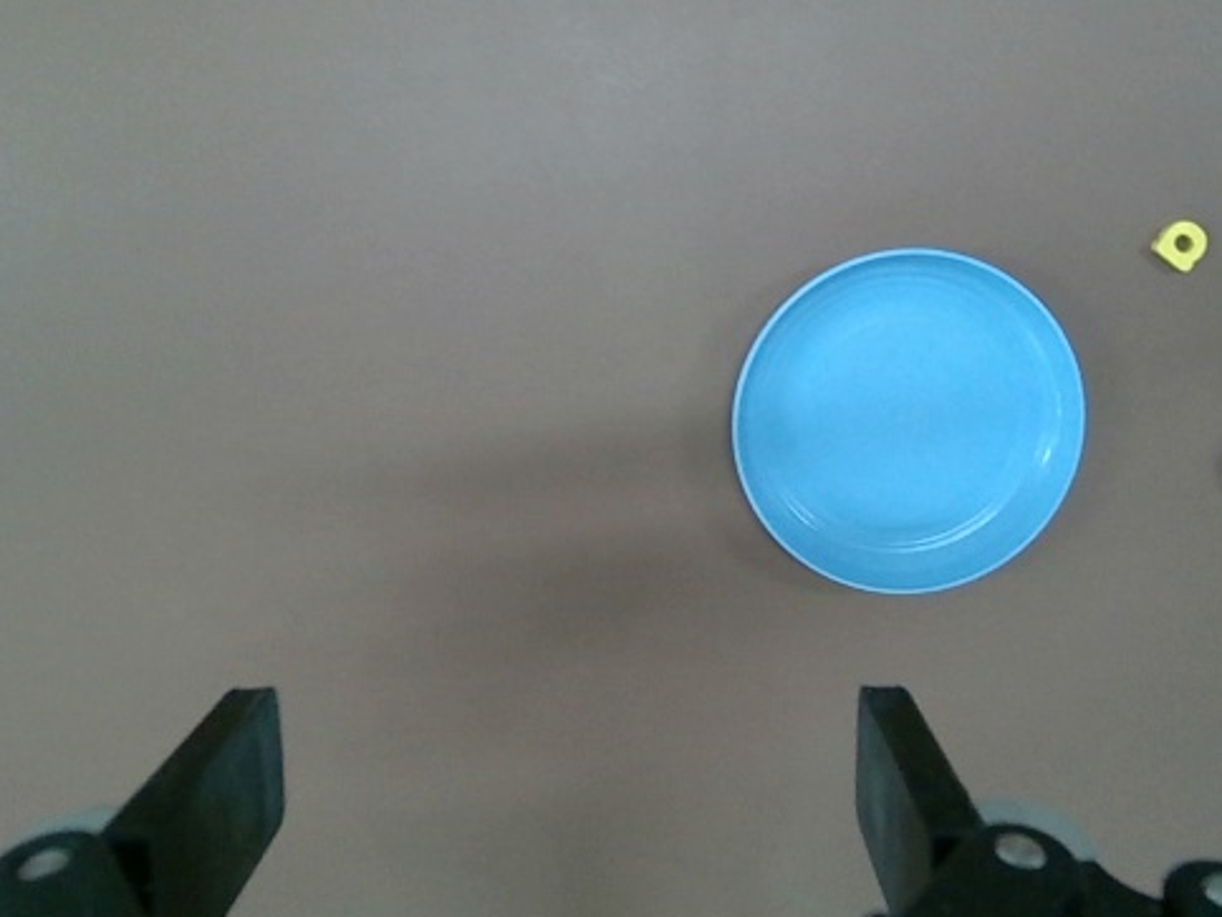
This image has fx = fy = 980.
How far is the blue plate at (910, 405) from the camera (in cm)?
55.0
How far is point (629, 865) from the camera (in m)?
0.604
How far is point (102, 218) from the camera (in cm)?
55.9
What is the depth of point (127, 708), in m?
0.594
